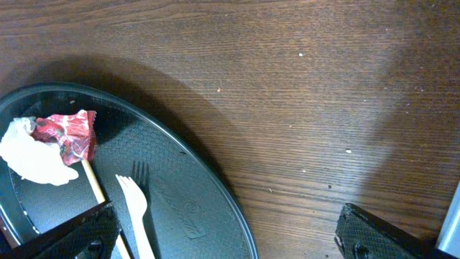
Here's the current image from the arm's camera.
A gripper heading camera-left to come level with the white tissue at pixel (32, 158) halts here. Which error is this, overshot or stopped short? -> stopped short
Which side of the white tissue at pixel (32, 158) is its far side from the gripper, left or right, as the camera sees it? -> left
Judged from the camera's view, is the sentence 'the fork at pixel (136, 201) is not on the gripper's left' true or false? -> false
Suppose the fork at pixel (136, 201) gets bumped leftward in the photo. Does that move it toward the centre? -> no
